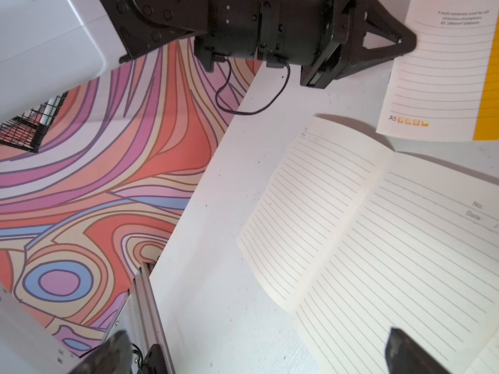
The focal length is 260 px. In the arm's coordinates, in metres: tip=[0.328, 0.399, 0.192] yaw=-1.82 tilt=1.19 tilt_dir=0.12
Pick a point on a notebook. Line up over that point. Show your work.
Notebook: at (493, 79)
Spot straight below the gripper: (416, 365)
Gap right in the picture ≈ 0.126 m
Gap up in the picture ≈ 0.197 m
Picture right, in the arm's axes = (cos(yaw), sin(yaw)) = (cos(-1.82), sin(-1.82)) = (-0.247, -0.969)
Picture up, in the arm's axes = (-sin(yaw), cos(yaw)) = (0.969, -0.247)
Move = gap right × picture right + gap up × picture up = 0.126 × (-0.247, -0.969) + 0.197 × (0.969, -0.247) = (0.160, -0.171) m
New position = tip + move = (0.328, 0.399) + (0.160, -0.171) = (0.488, 0.228) m
Distance to move = √(0.160² + (-0.171)²) = 0.234 m
Lined up already (within 0.02 m)? 0.234 ≥ 0.02, so no
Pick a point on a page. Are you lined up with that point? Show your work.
Page: at (328, 170)
Spot straight below the gripper: (416, 365)
Gap right in the picture ≈ -0.043 m
Gap up in the picture ≈ 0.197 m
Picture right, in the arm's axes = (cos(yaw), sin(yaw)) = (cos(-1.82), sin(-1.82)) = (-0.247, -0.969)
Picture up, in the arm's axes = (-sin(yaw), cos(yaw)) = (0.969, -0.247)
Move = gap right × picture right + gap up × picture up = -0.043 × (-0.247, -0.969) + 0.197 × (0.969, -0.247) = (0.202, -0.007) m
New position = tip + move = (0.328, 0.399) + (0.202, -0.007) = (0.530, 0.392) m
Distance to move = √(0.202² + (-0.007)²) = 0.202 m
Lined up (within 0.02 m)? 0.202 ≥ 0.02, so no
